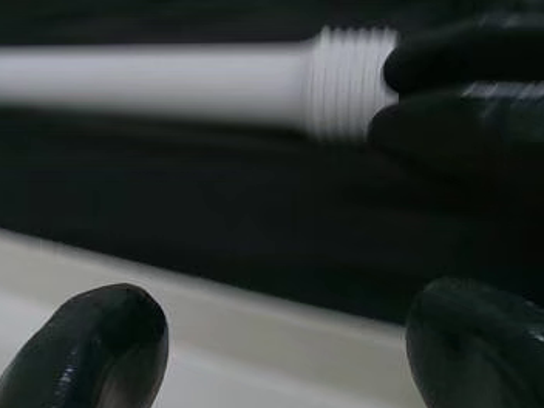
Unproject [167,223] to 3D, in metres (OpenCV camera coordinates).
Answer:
(-0.042, 0.008, 0.249)

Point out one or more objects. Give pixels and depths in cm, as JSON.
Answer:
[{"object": "loose leg", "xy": [73, 79], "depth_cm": 30.7}]

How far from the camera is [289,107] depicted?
0.268 meters

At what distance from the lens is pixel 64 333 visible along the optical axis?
74 millimetres

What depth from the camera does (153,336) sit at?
9.2 centimetres

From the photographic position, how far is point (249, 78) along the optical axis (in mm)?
274

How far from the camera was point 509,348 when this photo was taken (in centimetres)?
7.2

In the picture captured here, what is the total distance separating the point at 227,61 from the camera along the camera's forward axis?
0.282m

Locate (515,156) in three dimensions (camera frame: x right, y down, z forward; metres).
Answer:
(0.061, -0.011, 0.163)

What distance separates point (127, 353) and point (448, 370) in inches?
1.74

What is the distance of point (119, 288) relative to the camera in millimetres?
94

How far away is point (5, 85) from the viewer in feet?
1.050

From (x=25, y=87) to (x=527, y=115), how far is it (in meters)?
0.246
